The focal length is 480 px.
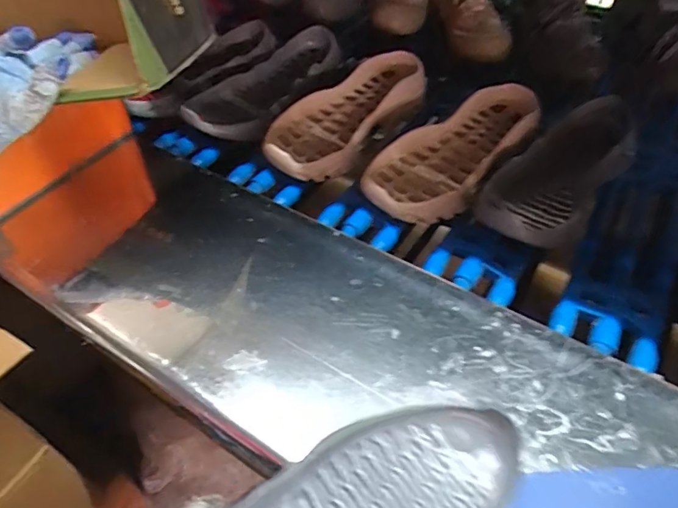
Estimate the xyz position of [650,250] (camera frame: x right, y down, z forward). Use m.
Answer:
(0.345, -0.004, 0.536)

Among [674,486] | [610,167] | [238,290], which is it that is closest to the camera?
[674,486]

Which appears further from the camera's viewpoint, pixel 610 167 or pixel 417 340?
pixel 610 167

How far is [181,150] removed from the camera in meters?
0.690

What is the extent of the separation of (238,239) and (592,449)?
37.2 centimetres

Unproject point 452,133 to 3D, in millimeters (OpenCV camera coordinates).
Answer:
(149, -157, 632)

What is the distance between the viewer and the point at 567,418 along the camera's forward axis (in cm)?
37.9

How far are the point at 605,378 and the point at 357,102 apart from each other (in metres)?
0.470

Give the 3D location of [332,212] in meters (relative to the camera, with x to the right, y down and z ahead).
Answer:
(-0.008, -0.051, 0.588)

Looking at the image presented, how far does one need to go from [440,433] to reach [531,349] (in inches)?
5.03

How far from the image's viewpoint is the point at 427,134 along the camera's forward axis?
621 mm

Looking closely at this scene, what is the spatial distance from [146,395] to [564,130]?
80.4 cm

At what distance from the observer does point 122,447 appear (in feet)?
2.928

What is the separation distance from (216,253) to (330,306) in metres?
0.141

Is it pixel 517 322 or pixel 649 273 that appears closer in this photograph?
pixel 517 322

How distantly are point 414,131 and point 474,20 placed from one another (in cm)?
31.7

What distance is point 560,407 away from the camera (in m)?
0.385

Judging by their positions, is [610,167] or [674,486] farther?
[610,167]

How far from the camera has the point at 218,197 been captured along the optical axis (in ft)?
1.844

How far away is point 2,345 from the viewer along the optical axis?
0.465 meters

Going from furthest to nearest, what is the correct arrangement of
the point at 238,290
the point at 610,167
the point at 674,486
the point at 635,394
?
the point at 610,167, the point at 238,290, the point at 635,394, the point at 674,486

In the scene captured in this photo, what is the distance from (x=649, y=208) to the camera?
577mm

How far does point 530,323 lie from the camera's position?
17.26 inches
